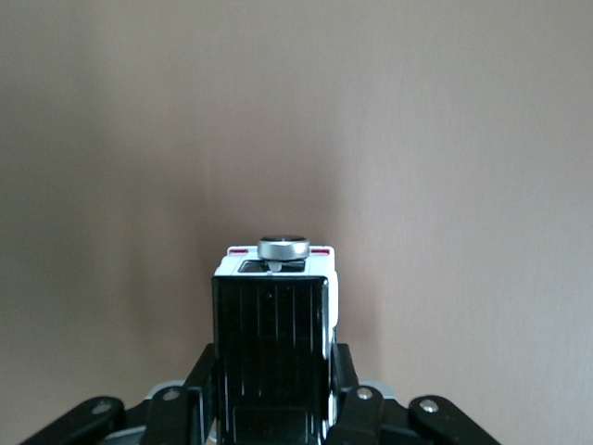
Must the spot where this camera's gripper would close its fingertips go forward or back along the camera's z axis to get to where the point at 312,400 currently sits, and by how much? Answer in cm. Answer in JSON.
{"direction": "back", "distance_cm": 3.7}

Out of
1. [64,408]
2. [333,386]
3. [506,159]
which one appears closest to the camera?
[333,386]

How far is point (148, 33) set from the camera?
161mm

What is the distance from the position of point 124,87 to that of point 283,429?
0.527 feet

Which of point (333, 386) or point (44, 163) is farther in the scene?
point (44, 163)

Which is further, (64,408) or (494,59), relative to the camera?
(64,408)

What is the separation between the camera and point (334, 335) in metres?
0.163

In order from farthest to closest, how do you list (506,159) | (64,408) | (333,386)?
(64,408), (506,159), (333,386)

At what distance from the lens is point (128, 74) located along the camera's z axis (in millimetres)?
164

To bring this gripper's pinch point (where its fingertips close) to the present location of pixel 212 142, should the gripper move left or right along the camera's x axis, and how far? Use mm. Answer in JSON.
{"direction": "left", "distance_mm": 30}

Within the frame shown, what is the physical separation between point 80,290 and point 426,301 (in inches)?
6.70

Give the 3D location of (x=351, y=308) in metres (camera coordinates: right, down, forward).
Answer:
(0.025, 0.039, 0.170)

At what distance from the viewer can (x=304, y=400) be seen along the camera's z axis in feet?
0.419

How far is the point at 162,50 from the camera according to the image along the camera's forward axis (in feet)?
0.531

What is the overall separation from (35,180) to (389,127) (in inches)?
6.69

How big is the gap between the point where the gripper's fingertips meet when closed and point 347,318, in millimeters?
39

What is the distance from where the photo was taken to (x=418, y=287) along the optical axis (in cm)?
16.8

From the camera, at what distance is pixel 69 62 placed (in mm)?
165

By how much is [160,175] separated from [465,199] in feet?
0.463

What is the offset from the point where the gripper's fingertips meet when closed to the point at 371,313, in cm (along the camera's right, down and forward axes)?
(4.4, -2.1, 0.6)

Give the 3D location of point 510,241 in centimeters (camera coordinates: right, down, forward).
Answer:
(9.7, 0.7, 16.3)

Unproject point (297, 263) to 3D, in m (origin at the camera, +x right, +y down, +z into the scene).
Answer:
(-0.001, 0.014, 0.137)

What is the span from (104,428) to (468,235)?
0.156m

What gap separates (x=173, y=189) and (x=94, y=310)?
75mm

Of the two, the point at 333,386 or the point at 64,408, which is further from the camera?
the point at 64,408

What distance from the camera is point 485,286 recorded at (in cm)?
16.6

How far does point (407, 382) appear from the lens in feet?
0.567
